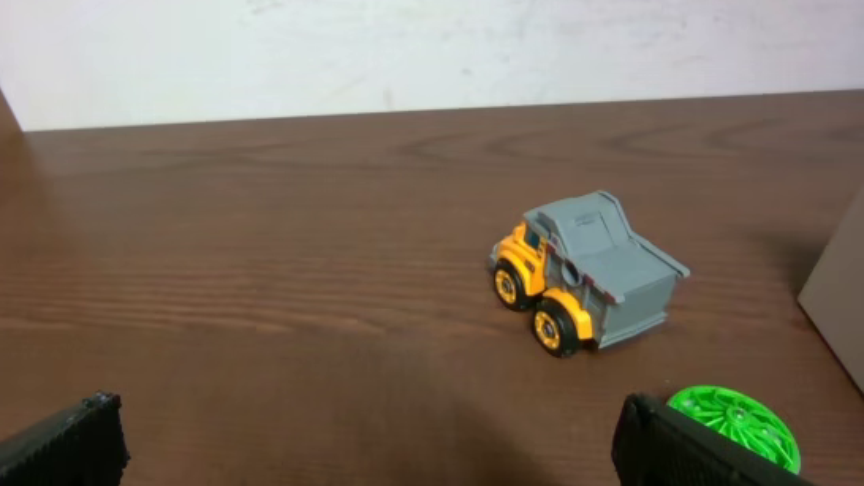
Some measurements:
[request] To get to the truck, what vertical direction in the photo does the green disc need to move in?
[reply] up
[request] In the image, does the green disc appear to the left of the gripper? Write 1 for yes and 0 for no.
[reply] 0
[request] Is the green disc on the right-hand or left-hand side of the truck in this picture?
[reply] right
